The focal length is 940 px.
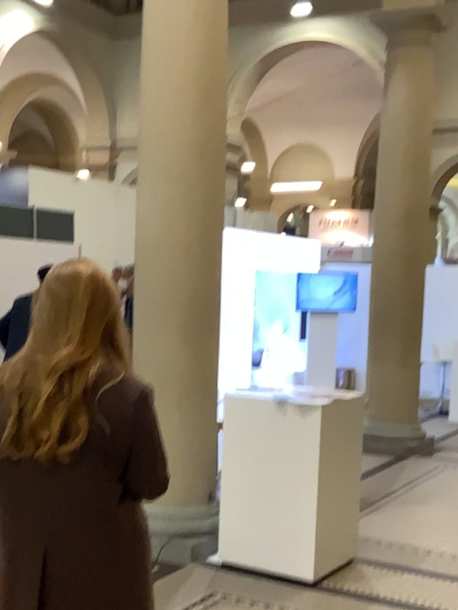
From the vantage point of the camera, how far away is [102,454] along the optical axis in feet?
7.38

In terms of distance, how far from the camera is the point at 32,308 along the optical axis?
2377mm

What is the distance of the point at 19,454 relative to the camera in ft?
7.48

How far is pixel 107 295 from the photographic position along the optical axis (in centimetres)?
237

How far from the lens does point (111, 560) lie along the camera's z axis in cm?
229

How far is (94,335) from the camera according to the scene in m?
2.32

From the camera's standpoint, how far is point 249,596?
15.7 ft

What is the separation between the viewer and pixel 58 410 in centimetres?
223
